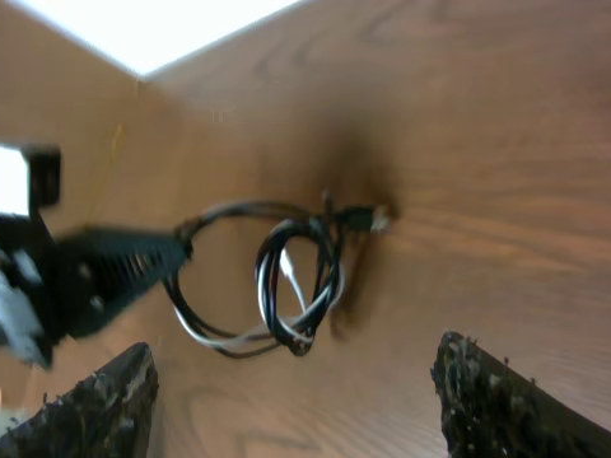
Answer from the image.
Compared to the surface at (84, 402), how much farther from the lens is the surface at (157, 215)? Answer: 63.3 cm
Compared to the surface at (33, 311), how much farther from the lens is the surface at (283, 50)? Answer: 36.2 cm
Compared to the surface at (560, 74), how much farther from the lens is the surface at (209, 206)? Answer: 28.1 cm
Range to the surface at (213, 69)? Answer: 72.6 cm
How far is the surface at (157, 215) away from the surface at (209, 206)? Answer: 15.7 cm
